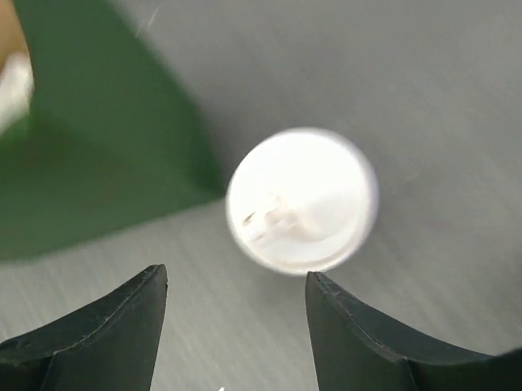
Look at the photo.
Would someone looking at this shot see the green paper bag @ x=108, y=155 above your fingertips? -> yes
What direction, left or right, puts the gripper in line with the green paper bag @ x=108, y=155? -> left
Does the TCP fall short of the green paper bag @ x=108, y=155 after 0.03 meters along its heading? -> yes
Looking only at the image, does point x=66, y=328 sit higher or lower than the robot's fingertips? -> lower
